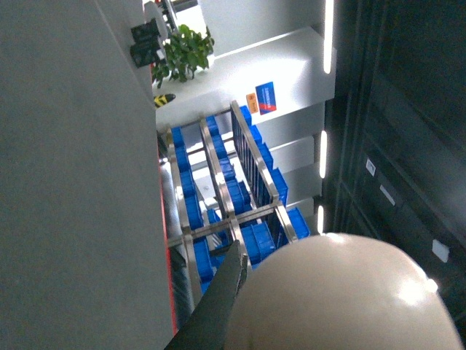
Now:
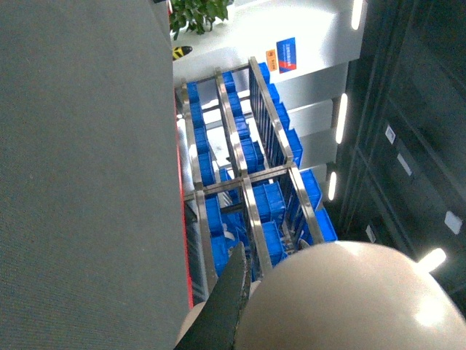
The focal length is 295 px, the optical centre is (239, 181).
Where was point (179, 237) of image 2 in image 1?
[166, 302]
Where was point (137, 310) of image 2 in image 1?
out of view
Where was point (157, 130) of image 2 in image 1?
[141, 194]
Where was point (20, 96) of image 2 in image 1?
[8, 201]
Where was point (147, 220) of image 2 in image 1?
[132, 293]
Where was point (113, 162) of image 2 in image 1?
[98, 241]
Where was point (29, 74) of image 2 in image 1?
[18, 176]
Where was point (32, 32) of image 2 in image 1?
[22, 134]
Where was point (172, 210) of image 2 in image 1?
[158, 274]
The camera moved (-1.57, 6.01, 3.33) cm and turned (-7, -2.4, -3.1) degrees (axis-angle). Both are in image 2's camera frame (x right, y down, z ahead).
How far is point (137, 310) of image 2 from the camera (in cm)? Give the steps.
Same point in image 1: out of view, so can't triangulate
Depth ≈ 43.5 cm
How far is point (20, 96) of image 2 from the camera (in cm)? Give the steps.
Same point in image 1: (8, 201)
Lens distortion: small
Without the rotation = (8, 201) rotated by (7, 2.4, 3.1) degrees = (27, 153)
Disparity in y = 153 - 96 = 57 px
Pixels from centre = 153 - 181 = -28 px
Depth = (focal length · move down - pixels from centre · move ahead) / disparity = (295 · 6.01 - (-28) · 3.33) / 57 = (1772.95 - (-93.24)) / 57 = 1866.19 / 57 = 32.7 cm
